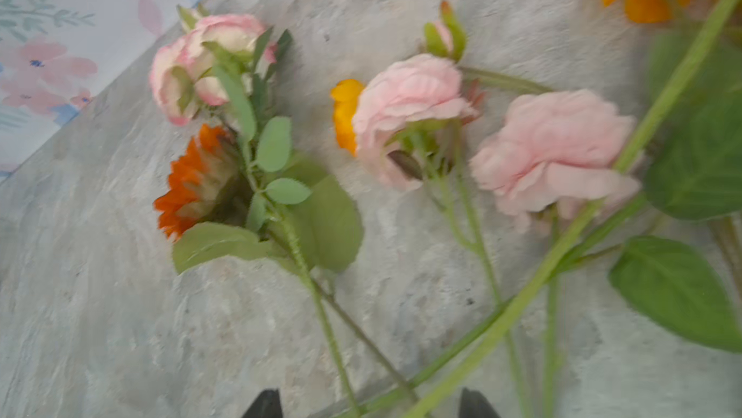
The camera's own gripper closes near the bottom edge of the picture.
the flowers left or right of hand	right
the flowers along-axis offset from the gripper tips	9.8 cm
